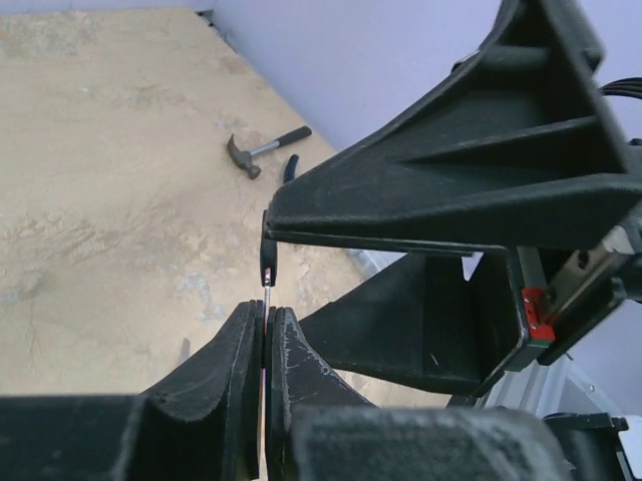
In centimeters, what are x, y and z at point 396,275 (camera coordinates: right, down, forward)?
(3.4, 1.6, 19.8)

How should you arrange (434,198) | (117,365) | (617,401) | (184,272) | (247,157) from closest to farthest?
(434,198) → (117,365) → (184,272) → (247,157) → (617,401)

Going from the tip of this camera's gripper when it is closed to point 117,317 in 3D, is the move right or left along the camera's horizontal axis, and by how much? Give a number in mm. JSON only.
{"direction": "left", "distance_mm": 160}

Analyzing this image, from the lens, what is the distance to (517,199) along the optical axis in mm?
97

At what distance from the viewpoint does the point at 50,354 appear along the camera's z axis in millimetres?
321

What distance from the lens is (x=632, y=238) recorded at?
120 millimetres

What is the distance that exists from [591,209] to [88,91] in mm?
551

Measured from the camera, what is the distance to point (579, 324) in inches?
5.42

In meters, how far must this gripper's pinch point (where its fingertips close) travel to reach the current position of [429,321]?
0.076

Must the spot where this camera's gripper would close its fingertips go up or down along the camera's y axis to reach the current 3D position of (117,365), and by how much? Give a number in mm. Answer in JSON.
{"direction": "down", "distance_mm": 78}

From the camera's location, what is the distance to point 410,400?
478mm

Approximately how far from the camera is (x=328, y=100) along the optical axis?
71.5 cm

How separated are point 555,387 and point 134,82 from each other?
2.296ft

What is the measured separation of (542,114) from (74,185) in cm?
42.5

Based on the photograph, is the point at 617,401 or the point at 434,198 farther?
the point at 617,401

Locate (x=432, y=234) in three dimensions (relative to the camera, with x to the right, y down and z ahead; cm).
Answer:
(2.7, -0.1, 10.7)

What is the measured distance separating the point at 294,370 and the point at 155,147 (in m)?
0.475

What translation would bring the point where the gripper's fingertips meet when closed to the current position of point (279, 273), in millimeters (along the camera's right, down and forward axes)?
(-29, 11, 339)

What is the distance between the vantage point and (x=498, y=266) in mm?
173

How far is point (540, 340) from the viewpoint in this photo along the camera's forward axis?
0.146 meters

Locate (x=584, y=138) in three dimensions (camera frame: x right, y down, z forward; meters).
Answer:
(0.064, -0.025, 0.109)

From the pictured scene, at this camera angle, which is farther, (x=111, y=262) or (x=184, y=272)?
(x=184, y=272)

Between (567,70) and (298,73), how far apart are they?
66.0cm

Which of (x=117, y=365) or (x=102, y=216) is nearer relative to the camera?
(x=117, y=365)

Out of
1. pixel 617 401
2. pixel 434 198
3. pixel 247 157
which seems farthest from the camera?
pixel 617 401

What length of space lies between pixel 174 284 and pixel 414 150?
0.344 meters

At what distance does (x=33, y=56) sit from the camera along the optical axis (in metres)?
0.485
